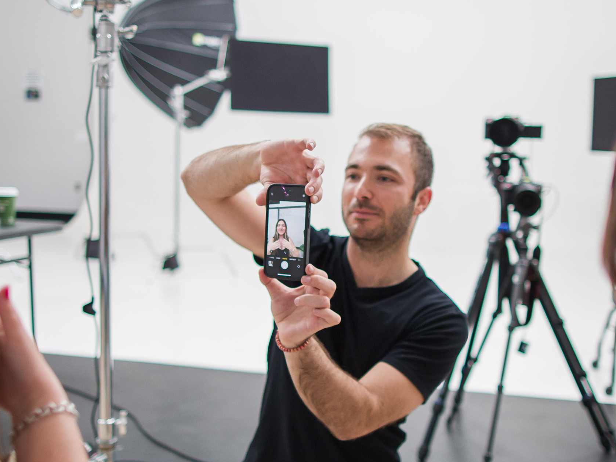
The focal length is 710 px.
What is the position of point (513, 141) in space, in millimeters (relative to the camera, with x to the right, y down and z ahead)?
(671, -292, 2290)

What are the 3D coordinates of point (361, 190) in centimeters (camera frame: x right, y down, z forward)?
(12, -9, 152)

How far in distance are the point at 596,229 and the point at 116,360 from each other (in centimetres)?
418

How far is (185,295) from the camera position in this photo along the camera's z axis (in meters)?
4.80

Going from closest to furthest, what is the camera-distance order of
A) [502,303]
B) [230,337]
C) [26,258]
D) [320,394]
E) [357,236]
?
1. [320,394]
2. [357,236]
3. [502,303]
4. [26,258]
5. [230,337]

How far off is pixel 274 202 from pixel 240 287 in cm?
393

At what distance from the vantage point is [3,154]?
24.9ft

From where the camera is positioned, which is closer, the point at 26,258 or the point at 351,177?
the point at 351,177

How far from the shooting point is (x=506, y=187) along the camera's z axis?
2338 mm

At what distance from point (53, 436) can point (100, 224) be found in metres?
1.24

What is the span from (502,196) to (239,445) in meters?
1.24

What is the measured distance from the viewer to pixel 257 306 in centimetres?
455

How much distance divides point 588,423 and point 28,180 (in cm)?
643

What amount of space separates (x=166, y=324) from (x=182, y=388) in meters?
1.07

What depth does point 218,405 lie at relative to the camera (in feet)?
9.28

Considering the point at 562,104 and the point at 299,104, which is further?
the point at 562,104

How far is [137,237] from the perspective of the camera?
6951mm

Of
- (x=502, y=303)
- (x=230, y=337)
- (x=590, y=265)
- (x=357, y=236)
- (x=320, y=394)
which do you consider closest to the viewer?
(x=320, y=394)

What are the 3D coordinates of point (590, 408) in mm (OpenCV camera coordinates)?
(958, 600, 2363)

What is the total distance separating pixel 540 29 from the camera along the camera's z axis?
19.4ft

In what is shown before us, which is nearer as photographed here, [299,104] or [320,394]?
[320,394]

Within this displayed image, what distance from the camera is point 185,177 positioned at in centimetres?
161

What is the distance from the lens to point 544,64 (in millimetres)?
5939
